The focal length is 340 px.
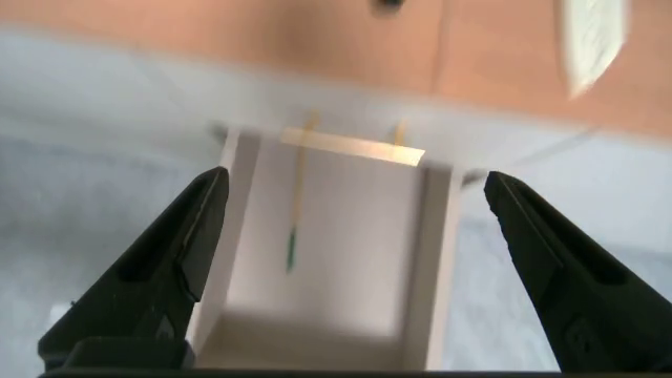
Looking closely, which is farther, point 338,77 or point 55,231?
point 55,231

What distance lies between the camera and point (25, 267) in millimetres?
983

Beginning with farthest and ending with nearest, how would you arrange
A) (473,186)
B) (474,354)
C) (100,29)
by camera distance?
(474,354) → (473,186) → (100,29)

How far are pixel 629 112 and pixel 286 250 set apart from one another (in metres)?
0.530

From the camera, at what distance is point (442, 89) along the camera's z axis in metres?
0.265

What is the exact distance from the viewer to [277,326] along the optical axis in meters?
0.631

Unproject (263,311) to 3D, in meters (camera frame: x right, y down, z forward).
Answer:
(-0.132, 0.227, 0.633)

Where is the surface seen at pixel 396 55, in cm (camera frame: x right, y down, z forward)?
(4.8, -10.4, 26.7)

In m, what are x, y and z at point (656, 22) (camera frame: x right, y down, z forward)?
(0.267, -0.138, 0.283)

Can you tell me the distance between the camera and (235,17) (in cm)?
26.7

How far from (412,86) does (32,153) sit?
1.230 metres

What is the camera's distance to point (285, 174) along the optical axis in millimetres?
661

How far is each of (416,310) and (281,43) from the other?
486mm

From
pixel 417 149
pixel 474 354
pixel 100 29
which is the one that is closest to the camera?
pixel 100 29

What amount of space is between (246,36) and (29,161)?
1.131 meters

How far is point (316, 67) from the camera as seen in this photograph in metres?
0.263

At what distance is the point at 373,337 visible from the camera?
631 mm

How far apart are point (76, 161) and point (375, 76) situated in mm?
1107

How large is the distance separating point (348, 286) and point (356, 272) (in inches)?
1.17

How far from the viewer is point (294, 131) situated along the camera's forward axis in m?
0.400

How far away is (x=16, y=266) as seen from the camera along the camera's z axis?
983 mm

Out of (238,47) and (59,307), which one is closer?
(238,47)

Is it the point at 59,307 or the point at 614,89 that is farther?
the point at 59,307
